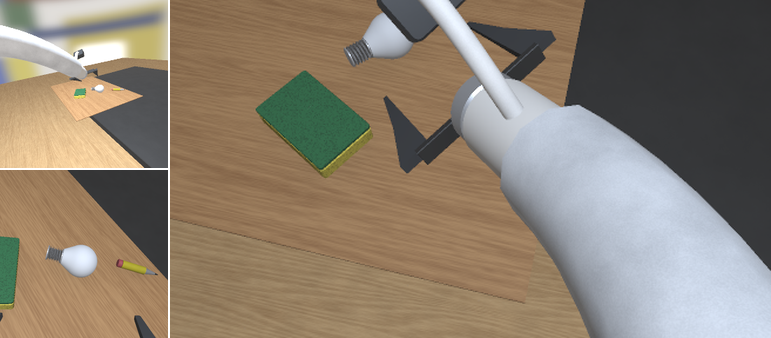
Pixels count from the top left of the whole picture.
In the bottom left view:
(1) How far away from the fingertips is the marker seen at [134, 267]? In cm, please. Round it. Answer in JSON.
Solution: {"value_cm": 25}
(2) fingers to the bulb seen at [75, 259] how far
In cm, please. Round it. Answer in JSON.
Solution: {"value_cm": 16}
